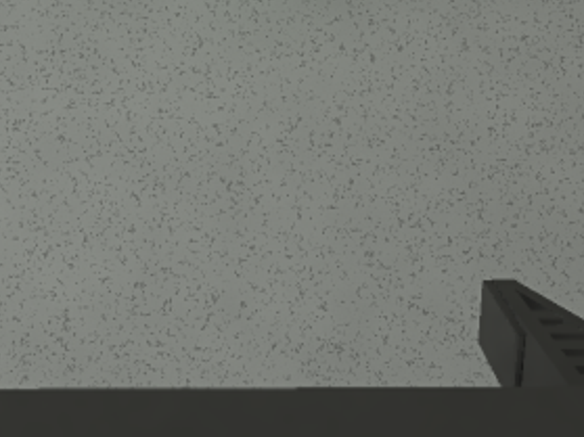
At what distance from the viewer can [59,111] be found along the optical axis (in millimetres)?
322

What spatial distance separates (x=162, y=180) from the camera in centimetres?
32.7

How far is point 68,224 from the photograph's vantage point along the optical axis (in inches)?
12.68

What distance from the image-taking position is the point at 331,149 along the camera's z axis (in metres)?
0.336

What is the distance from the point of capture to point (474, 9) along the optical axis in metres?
0.345

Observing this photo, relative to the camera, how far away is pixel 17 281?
319 millimetres
